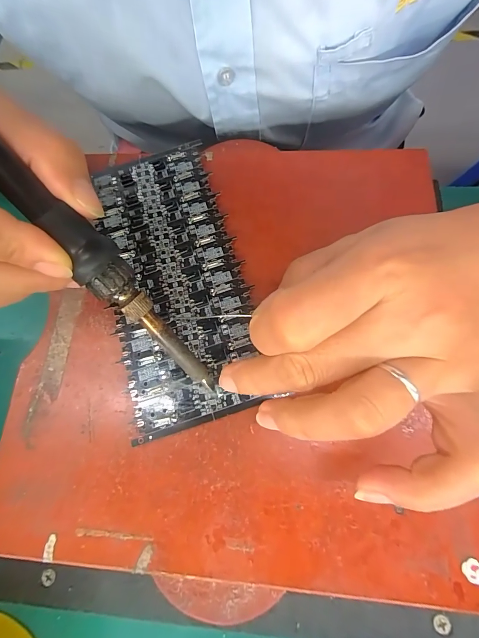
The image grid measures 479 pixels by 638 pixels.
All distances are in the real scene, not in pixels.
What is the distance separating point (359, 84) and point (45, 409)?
265 mm

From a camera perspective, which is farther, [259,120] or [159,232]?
[259,120]

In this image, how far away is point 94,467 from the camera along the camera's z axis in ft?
0.539

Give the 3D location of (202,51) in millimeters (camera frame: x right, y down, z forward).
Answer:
(-21, -156, 180)

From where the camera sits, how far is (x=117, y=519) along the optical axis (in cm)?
15.8

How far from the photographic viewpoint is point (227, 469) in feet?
0.531

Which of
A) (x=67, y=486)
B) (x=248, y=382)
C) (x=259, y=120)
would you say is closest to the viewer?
(x=248, y=382)

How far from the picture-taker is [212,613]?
0.512ft

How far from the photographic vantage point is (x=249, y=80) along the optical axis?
19.6 cm

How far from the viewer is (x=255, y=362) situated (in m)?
0.138

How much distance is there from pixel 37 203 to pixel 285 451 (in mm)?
153

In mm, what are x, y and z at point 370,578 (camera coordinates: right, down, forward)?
(55, 109, 149)

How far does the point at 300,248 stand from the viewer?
0.186 metres

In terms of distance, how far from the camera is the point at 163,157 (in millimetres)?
203

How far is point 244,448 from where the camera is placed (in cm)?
16.4

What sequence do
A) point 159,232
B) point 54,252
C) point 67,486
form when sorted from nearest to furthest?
1. point 54,252
2. point 67,486
3. point 159,232

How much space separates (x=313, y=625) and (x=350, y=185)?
8.90 inches

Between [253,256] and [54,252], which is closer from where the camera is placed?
[54,252]

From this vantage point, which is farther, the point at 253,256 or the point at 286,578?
the point at 253,256

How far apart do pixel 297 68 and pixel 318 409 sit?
194mm

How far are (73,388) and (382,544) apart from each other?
16.4 cm

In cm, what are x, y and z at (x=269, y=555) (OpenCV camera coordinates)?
(1.3, 10.3, 15.2)

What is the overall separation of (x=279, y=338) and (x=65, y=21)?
0.713 ft
